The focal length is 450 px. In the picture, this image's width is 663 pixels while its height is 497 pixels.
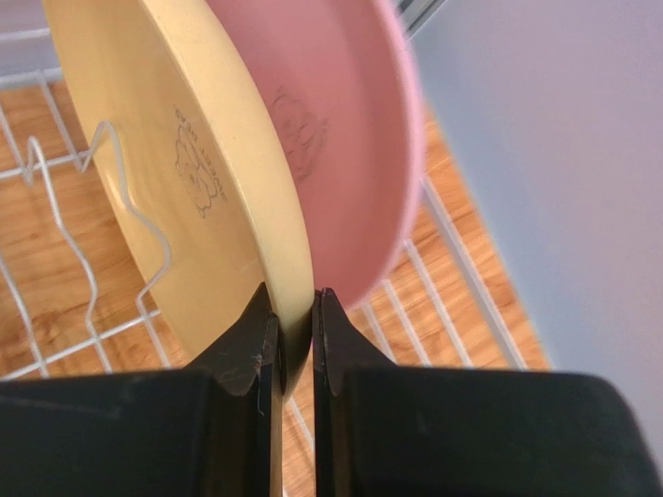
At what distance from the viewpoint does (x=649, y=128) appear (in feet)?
1.102

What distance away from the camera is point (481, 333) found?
0.390m

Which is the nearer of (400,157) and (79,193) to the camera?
(400,157)

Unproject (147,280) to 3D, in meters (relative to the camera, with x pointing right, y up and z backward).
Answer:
(-0.104, -0.018, -0.245)

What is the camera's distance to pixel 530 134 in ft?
1.319

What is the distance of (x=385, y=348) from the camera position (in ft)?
1.130

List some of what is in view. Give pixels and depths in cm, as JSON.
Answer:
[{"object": "pink plate", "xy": [350, 134], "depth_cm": 19.9}, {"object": "yellowish-tan plate", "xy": [174, 155], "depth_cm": 16.7}]

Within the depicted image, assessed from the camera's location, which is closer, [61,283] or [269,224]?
[269,224]

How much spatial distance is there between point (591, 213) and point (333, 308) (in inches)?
13.59

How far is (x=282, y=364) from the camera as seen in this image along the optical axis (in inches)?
4.61

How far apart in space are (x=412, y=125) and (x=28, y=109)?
0.248 metres

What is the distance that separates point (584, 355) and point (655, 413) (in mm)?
67

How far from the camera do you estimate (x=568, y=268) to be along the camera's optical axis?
418mm

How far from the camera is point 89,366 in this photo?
0.250 meters

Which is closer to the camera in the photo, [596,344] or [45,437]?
[45,437]

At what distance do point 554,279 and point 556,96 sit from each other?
0.540 feet

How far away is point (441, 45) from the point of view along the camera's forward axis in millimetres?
436

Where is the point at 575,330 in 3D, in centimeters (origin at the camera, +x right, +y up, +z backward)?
(22.7, -7.7, -43.1)
